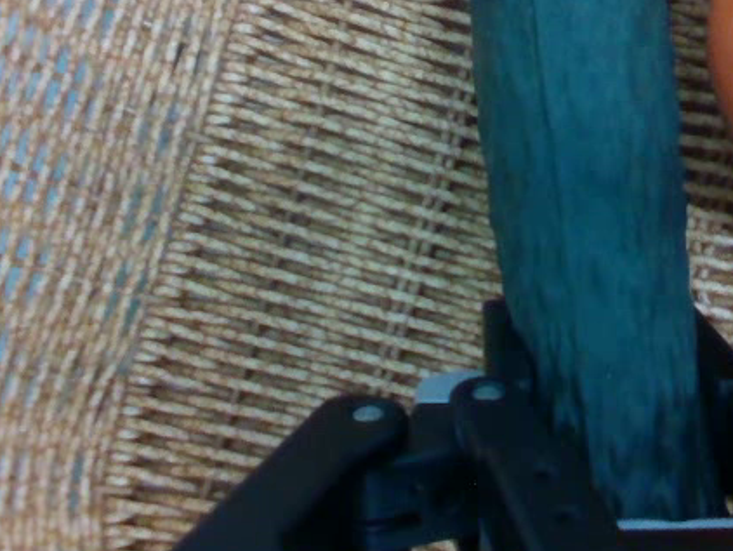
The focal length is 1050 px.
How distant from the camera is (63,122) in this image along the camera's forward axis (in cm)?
24.3

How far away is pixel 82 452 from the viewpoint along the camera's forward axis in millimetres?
248

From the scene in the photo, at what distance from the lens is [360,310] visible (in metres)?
0.240

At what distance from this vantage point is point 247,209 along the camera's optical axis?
9.87 inches

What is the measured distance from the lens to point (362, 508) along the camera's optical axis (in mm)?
138

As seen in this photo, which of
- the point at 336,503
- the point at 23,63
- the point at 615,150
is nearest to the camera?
the point at 336,503

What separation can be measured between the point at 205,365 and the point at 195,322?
11 mm

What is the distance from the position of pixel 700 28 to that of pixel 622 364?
0.349 ft

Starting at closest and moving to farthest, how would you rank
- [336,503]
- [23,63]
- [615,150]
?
[336,503] → [615,150] → [23,63]

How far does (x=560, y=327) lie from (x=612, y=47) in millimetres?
44

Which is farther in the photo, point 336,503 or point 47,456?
point 47,456

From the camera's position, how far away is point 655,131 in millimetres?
160

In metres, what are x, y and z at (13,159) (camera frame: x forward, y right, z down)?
(0.238, -0.078, -0.026)

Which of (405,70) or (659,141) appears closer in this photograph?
(659,141)

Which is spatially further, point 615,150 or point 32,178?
point 32,178

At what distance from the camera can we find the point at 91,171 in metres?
0.247

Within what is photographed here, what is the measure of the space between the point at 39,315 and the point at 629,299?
0.145 metres

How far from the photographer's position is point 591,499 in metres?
0.114

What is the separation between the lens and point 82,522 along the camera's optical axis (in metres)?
0.246

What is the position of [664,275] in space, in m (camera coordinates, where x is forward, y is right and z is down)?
(0.159, 0.045, 0.000)

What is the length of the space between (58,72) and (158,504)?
0.101 m

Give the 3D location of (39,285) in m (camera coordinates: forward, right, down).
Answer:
(0.245, -0.074, 0.002)
